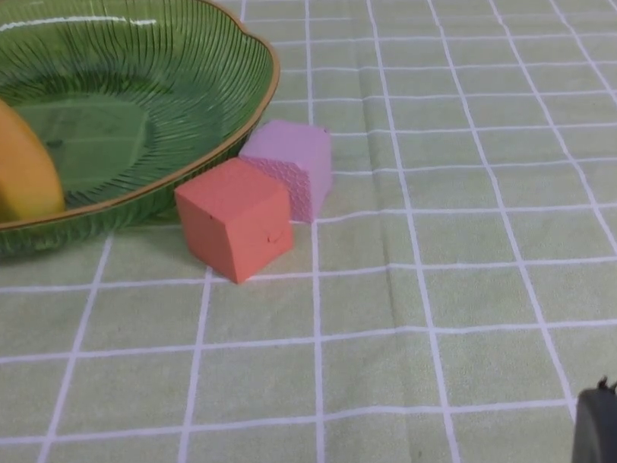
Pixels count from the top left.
A grasp on the orange cube seen at (234, 200) requires a jaw opening of about 2.2 in.
